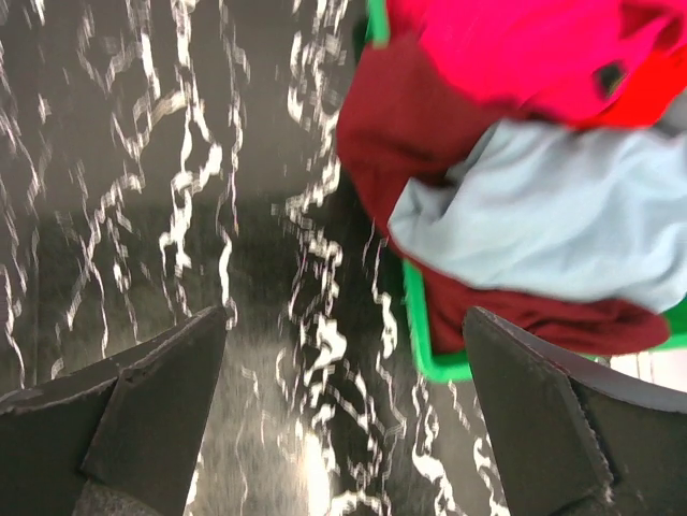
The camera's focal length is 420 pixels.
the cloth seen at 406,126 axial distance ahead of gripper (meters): 0.167
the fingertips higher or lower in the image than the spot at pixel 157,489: higher
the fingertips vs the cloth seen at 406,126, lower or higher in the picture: lower
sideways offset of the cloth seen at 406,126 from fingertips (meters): right by 0.041
